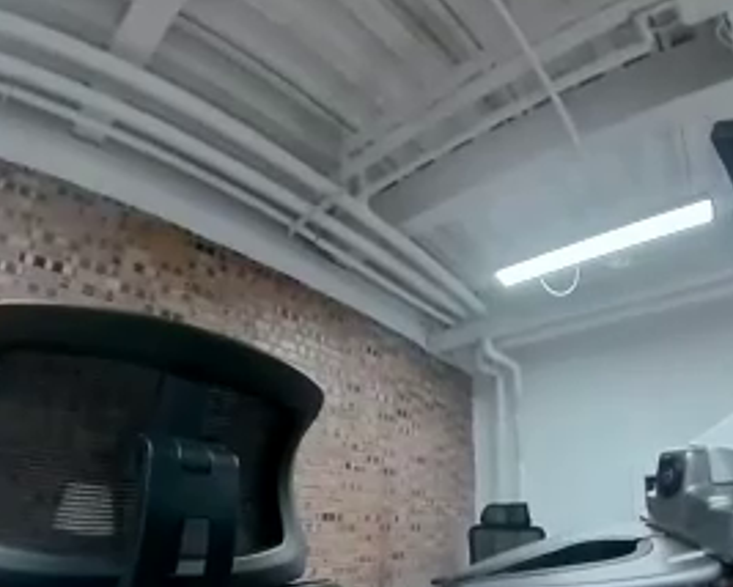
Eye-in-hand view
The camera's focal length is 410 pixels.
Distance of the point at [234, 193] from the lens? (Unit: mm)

1982 mm

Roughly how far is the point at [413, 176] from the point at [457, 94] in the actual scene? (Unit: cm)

67.4 cm

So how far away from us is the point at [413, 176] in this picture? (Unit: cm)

257.9 cm

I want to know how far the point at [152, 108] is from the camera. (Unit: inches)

70.7 in

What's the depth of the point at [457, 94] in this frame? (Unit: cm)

195.6 cm

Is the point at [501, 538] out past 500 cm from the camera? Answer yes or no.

no

